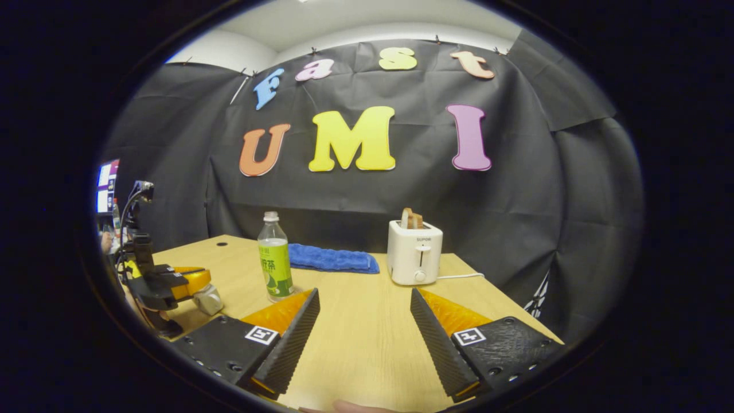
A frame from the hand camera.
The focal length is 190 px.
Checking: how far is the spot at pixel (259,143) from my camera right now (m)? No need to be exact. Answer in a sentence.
The depth is 0.81 m.
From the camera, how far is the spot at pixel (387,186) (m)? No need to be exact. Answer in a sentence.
The depth is 0.67 m.
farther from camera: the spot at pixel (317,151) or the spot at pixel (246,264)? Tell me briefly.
Probably the spot at pixel (317,151).
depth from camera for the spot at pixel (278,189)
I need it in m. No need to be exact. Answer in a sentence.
The spot at pixel (278,189) sits about 0.77 m away.
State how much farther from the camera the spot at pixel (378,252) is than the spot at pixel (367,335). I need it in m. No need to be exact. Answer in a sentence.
That's about 0.47 m.
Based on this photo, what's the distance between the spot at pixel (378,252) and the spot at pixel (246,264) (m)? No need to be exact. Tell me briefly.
Close to 0.49 m.
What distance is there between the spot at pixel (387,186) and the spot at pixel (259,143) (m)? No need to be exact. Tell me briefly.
Estimated: 0.75 m.
